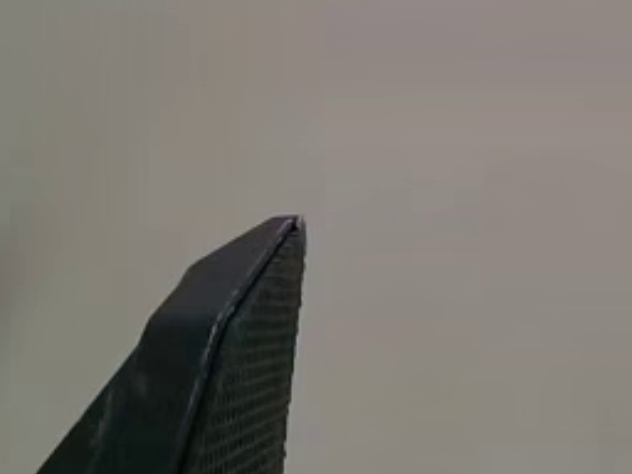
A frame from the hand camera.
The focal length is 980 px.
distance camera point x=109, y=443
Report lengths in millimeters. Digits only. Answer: 76
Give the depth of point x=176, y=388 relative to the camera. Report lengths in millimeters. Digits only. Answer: 79
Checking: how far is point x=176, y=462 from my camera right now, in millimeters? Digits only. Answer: 73
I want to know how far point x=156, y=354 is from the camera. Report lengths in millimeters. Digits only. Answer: 82
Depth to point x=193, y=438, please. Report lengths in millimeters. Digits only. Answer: 76
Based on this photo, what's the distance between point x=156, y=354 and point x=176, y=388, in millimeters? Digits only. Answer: 5
